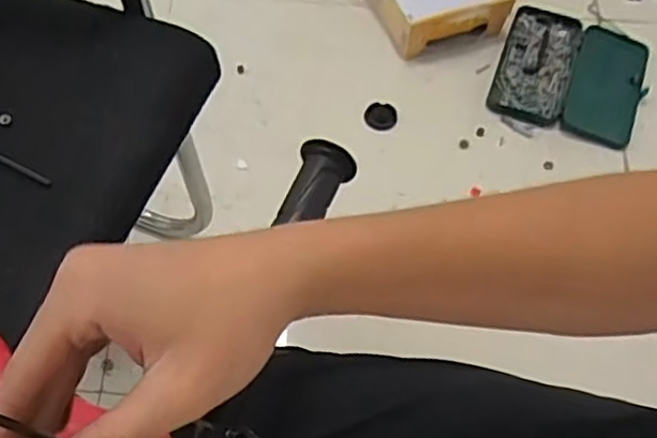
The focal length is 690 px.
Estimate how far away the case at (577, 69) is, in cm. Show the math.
Opposite edges: (500, 55), (642, 99)
True span ≈ 26.1 cm
Span in pixels = √((642 - 500)² + (99 - 55)²) = 149 px
Distance = focal length · true span / span in pixels = 690 · 26.1 / 149 = 120.9 cm
